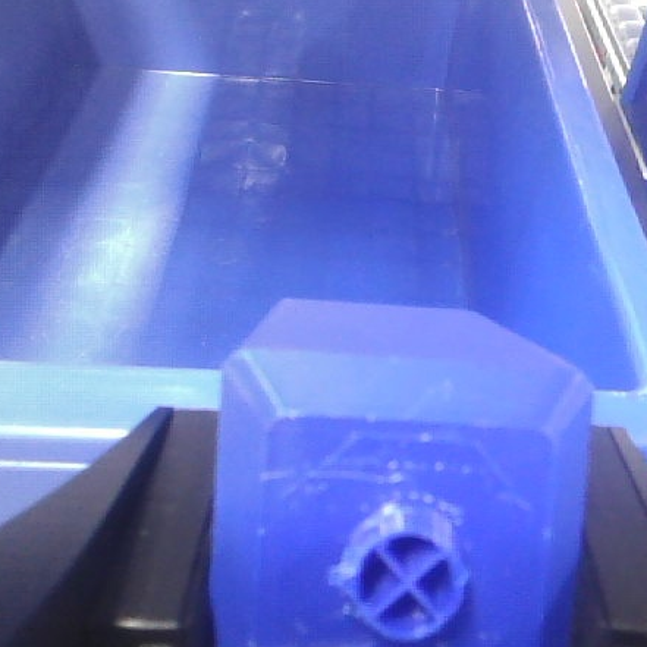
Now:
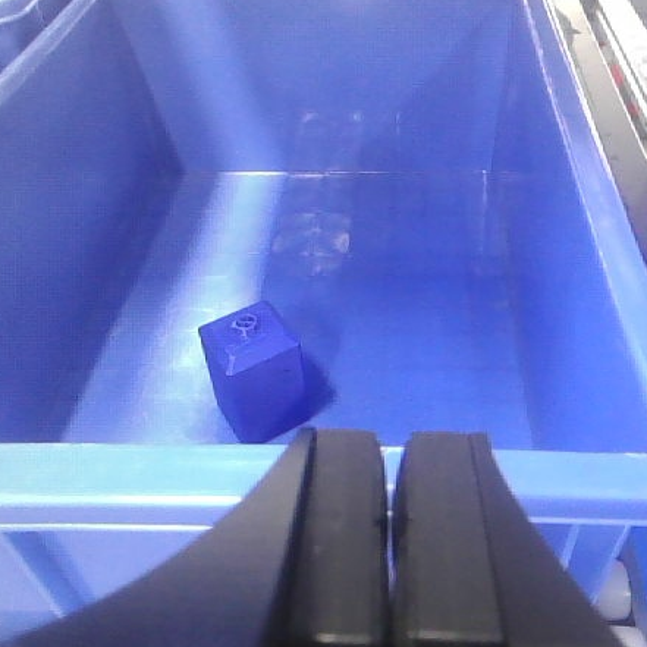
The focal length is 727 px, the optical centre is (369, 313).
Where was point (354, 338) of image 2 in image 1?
[288, 260]
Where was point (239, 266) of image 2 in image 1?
[161, 175]
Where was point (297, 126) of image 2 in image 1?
[231, 22]
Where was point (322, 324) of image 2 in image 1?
[252, 244]
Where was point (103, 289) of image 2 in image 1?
[0, 191]
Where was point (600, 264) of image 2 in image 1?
[575, 180]
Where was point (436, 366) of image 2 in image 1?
[377, 294]
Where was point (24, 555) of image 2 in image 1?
out of view
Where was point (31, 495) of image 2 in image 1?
out of view
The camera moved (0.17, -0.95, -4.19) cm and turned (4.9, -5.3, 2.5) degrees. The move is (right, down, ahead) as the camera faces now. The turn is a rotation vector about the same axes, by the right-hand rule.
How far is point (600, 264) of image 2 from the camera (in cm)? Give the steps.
Match in image 1: (575, 180)
Lens distortion: small
With the camera's turn undone = (575, 180) rotated by (-4.9, 5.3, -2.5) degrees = (642, 230)
Shift in x = 642 - 600 = 42 px
Pixels from centre = 642 - 369 = 273 px
Depth = (focal length × move right - pixels from centre × move ahead) / shift = (727 × 0.17 - 273 × (-4.19)) / 42 = (123.59 - (-1143.87)) / 42 = 1267.46 / 42 = 30.2 cm
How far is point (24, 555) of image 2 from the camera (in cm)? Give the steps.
Match in image 1: out of view, so can't triangulate
Estimated depth ≈ 25.5 cm
